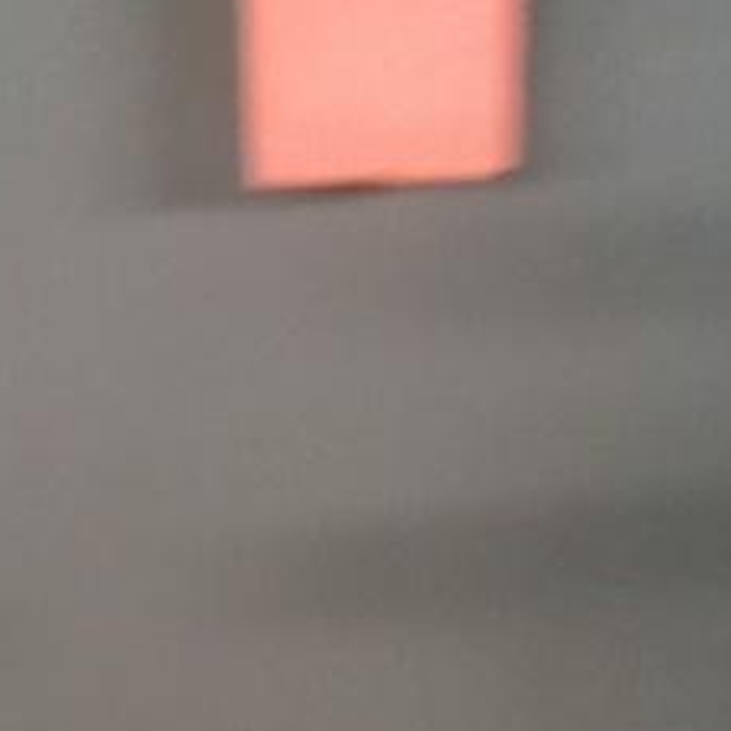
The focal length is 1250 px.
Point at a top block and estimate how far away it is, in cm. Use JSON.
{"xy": [381, 4], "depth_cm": 28.4}
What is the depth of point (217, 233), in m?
0.36
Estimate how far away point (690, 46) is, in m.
0.34
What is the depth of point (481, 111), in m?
0.29
